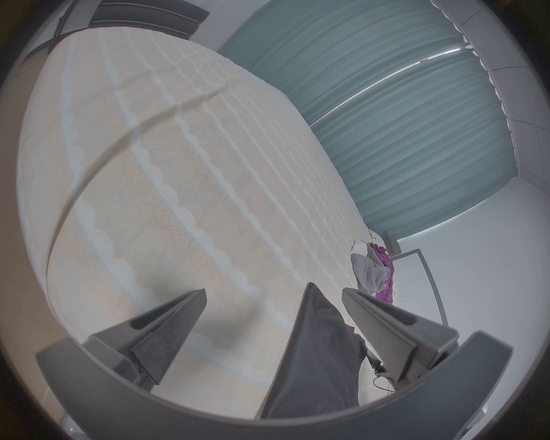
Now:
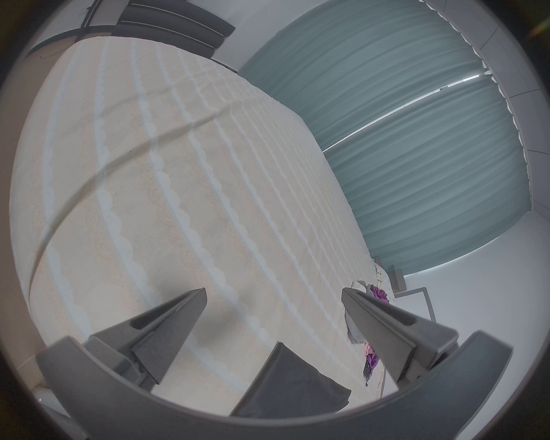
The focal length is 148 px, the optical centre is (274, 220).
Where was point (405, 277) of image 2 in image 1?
[398, 241]
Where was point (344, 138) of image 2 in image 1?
[329, 112]
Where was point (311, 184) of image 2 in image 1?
[306, 153]
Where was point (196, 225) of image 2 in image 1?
[228, 178]
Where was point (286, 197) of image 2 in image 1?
[290, 162]
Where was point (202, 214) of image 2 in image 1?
[230, 169]
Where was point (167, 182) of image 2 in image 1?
[196, 142]
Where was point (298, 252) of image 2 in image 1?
[308, 208]
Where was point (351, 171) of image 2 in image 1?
[338, 144]
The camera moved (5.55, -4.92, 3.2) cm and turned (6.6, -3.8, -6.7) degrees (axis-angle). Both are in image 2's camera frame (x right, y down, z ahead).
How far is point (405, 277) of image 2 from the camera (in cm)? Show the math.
In image 1: (398, 241)
Lens distortion: too large to triangulate
Estimated depth ≈ 132.1 cm
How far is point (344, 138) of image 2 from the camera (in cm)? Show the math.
In image 1: (329, 112)
Lens distortion: too large to triangulate
Estimated depth ≈ 124.2 cm
